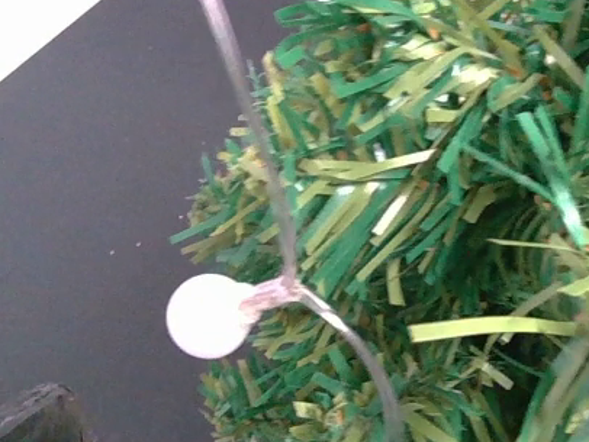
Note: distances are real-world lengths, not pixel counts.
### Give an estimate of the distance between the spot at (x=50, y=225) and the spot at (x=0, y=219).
I get 1.9 in.

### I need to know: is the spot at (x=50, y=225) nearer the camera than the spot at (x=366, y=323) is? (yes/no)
no

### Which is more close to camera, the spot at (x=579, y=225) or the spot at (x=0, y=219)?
The spot at (x=579, y=225), by the look of it.

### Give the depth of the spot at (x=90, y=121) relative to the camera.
Approximately 20.3 in.

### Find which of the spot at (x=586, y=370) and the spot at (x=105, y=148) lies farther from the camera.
My answer is the spot at (x=105, y=148).

